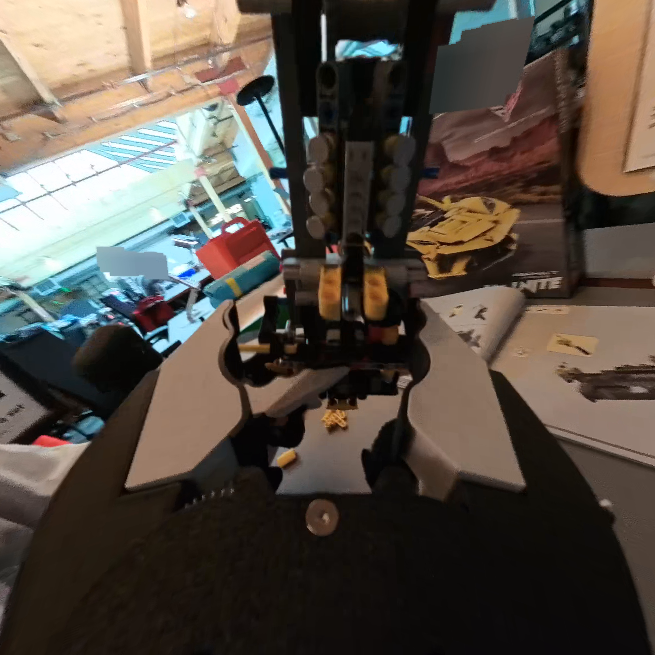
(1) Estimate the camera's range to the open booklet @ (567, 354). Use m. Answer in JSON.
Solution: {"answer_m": 0.29}
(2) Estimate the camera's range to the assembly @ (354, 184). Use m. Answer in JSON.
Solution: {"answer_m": 0.09}
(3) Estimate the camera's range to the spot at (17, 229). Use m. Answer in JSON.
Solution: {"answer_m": 4.42}
